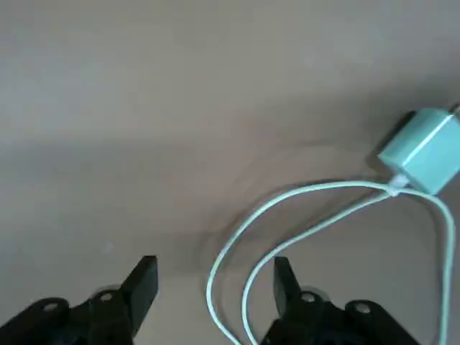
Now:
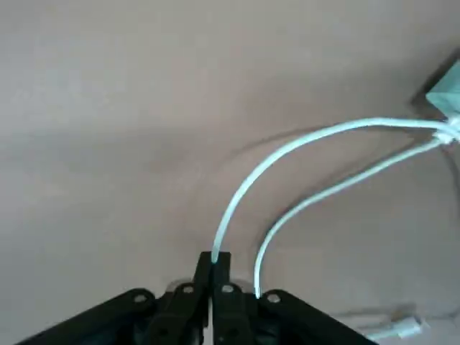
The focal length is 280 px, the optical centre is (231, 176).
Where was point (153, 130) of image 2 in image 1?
[143, 177]
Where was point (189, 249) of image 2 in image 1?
[171, 283]
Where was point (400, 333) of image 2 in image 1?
out of view
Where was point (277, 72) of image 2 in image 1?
[254, 133]
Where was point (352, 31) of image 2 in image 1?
[317, 104]
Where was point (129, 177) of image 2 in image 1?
[118, 216]
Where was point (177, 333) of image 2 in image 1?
on the gripper
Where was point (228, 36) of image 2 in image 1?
[213, 101]
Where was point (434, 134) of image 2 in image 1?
[383, 190]
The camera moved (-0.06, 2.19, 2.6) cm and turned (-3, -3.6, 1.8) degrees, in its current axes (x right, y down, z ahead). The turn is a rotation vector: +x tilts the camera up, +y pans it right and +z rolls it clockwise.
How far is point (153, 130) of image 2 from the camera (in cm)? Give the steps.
Same point in image 1: (143, 177)
Lens distortion: small
With the camera's turn undone = (143, 177) rotated by (3, 3.6, -1.8) degrees = (162, 165)
Shift in y = 165 − 130 = 35 px
Pixels from centre = 165 − 176 = -11 px
Depth = (focal length × move down − pixels from centre × move ahead) ÷ shift = (280 × 2.19 − (-11) × 2.6) ÷ 35 = (613.2 − (-28.6)) ÷ 35 = 641.8 ÷ 35 = 18.3 cm
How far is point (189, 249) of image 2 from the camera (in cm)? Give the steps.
Same point in image 1: (171, 283)
Lens distortion: small
With the camera's turn undone = (171, 283) rotated by (3, 3.6, -1.8) degrees = (193, 267)
Shift in y = 267 − 249 = 18 px
Pixels from centre = 267 − 176 = 91 px
Depth = (focal length × move down − pixels from centre × move ahead) ÷ shift = (280 × 2.19 − 91 × 2.6) ÷ 18 = (613.2 − 236.6) ÷ 18 = 376.6 ÷ 18 = 20.9 cm
